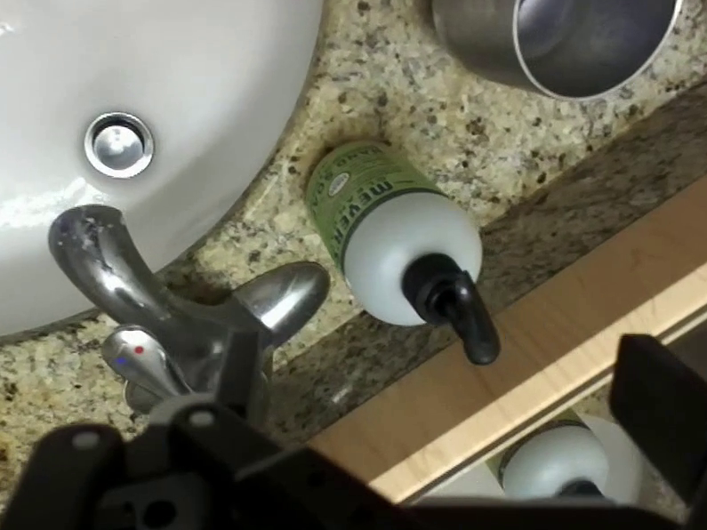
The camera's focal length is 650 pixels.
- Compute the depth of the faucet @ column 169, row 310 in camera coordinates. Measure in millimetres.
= 344
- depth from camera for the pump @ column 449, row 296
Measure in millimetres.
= 268
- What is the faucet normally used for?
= It is normally used to dispense and control the flow of water into the sink.
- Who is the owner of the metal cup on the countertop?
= The photo cannot show that.
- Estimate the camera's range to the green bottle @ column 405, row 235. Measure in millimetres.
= 287
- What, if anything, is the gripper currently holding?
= The gripper does not appear to be holding anything.
